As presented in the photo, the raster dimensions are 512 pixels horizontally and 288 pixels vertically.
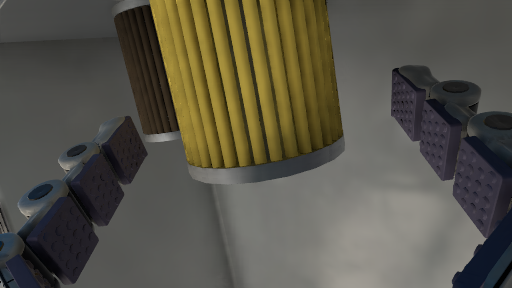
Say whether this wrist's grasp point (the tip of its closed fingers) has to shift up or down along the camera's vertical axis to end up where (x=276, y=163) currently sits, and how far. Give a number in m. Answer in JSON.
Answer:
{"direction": "down", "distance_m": 0.020}

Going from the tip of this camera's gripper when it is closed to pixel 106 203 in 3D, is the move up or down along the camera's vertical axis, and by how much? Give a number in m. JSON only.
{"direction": "down", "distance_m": 0.036}

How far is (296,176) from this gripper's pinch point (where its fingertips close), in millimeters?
215

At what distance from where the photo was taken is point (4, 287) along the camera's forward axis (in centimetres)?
7.8

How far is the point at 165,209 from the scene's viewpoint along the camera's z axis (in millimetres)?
406

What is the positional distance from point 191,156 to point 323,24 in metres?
0.071

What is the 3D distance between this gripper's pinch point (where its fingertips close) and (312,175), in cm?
20.3

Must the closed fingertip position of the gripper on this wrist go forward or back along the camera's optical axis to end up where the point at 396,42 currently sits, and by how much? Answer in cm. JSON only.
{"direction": "forward", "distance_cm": 10.0}

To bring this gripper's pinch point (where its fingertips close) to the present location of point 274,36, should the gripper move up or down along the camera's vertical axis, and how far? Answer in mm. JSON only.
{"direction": "up", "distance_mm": 21}

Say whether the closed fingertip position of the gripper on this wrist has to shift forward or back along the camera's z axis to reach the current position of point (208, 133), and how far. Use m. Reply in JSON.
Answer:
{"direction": "back", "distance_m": 0.033}

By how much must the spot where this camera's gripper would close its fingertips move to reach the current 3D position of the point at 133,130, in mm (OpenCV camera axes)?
(-58, 7, 1)

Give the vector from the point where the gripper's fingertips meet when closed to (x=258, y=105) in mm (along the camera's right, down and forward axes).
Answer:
(-1, 0, -37)

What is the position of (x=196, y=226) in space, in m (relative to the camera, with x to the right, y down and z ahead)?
(-0.081, 0.112, 0.441)

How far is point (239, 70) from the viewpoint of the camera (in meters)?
0.106

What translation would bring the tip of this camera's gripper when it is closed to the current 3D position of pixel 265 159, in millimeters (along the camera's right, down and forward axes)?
(2, 19, -36)

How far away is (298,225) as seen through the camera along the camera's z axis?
37.2cm

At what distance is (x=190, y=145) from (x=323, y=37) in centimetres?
6.3

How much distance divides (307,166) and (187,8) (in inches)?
2.64

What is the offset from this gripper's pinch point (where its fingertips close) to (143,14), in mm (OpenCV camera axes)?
(-79, -76, 76)

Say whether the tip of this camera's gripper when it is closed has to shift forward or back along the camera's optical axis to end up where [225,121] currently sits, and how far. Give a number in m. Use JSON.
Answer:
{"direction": "back", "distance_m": 0.037}
